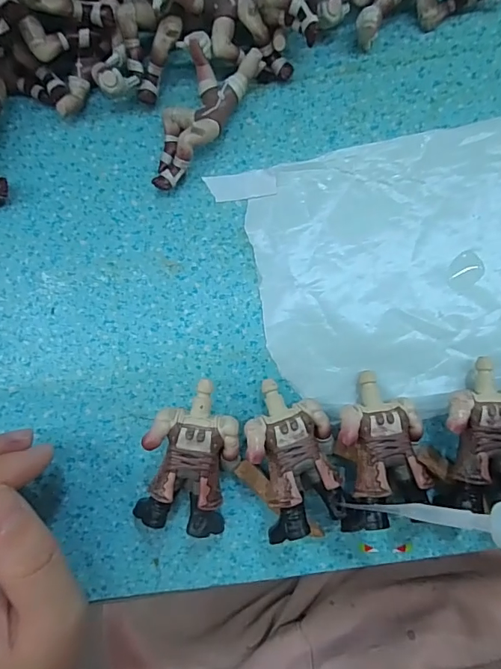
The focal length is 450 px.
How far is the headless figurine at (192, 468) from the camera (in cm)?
18.3
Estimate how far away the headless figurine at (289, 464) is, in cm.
18.1
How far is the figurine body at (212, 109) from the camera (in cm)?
18.8
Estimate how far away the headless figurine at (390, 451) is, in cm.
17.7
